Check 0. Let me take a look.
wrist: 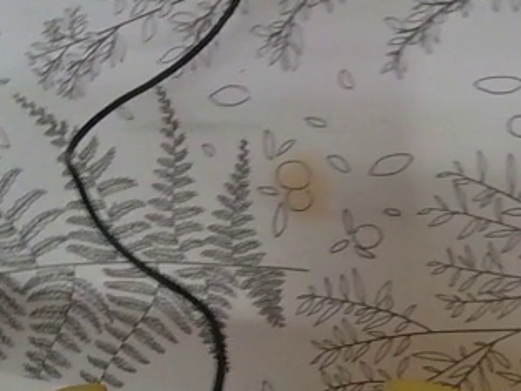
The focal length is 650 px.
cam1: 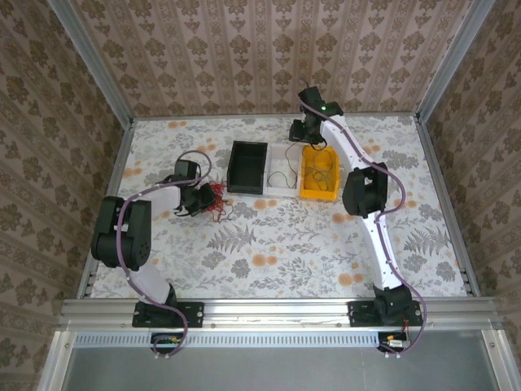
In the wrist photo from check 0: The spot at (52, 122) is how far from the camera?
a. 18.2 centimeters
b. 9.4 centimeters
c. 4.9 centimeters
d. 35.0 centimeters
a
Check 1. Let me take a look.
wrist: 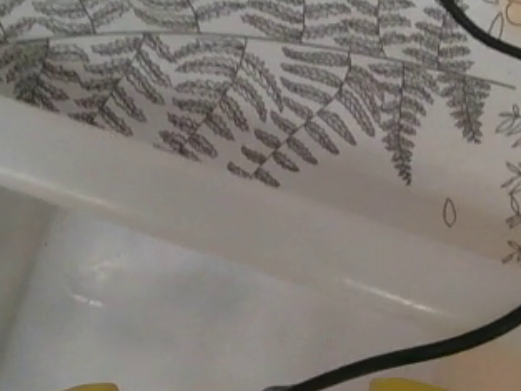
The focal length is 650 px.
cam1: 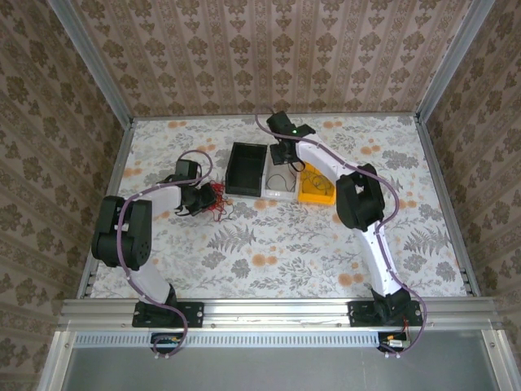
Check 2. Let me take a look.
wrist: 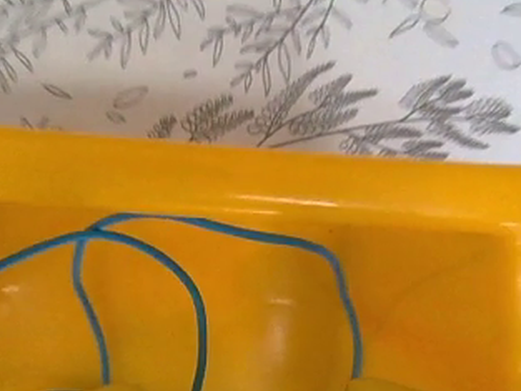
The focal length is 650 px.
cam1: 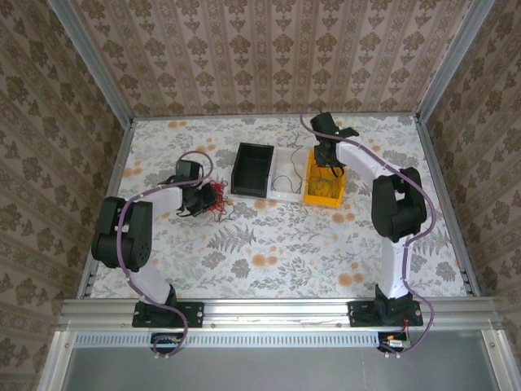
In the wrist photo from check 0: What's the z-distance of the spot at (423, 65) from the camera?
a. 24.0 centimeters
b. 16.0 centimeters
b
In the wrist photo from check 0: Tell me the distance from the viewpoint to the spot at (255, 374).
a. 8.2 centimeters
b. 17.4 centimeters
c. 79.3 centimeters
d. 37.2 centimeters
b
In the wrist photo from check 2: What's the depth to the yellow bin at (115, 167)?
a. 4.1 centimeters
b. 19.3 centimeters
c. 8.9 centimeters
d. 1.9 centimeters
c
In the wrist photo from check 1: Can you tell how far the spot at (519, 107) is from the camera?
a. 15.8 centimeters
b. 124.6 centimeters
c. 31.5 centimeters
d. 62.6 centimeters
a
